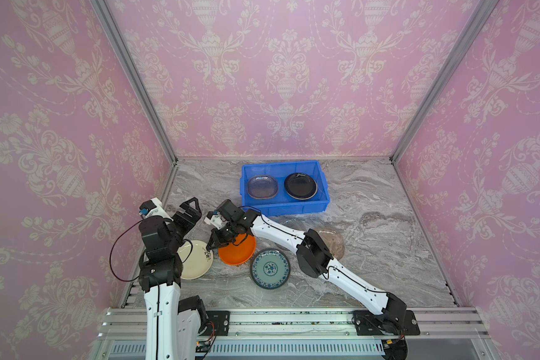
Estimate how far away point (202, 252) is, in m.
0.913
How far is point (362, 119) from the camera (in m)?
1.085
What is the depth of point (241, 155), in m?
1.267
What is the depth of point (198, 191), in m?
1.108
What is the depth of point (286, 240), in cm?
69.4
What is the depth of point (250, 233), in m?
0.772
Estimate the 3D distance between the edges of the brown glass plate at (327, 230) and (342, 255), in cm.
11.1
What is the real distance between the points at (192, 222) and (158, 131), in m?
0.645
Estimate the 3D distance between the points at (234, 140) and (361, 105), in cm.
62.5
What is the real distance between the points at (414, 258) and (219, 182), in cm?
89.1
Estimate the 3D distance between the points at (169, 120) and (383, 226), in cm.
107.8
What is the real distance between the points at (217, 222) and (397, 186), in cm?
86.4
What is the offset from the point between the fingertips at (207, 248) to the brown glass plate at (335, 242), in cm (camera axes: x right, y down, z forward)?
50.9, -1.9, 2.2
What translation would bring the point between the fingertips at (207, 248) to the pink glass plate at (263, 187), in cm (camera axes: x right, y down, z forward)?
21.5, -24.0, 17.9
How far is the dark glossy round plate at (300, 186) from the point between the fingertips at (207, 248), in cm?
48.5
